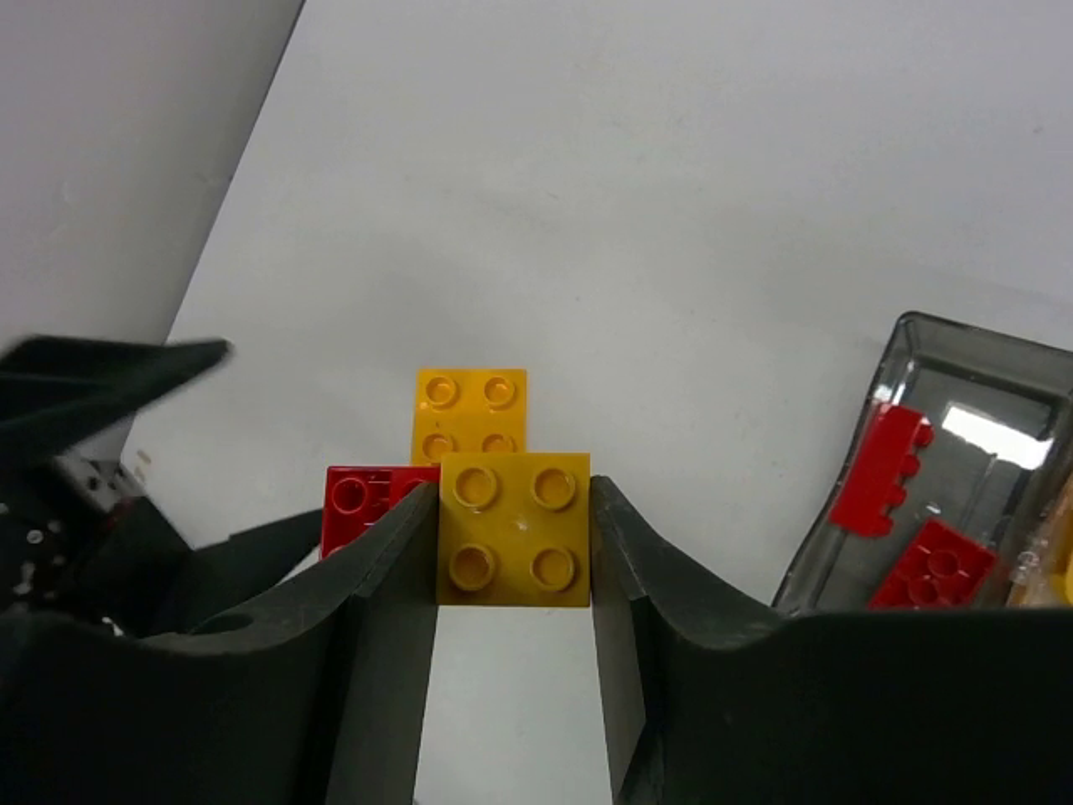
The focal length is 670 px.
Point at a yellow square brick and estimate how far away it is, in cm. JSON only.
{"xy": [512, 507], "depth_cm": 13.7}
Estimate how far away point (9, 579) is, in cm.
23.0
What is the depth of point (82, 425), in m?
0.216
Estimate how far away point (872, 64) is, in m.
0.367
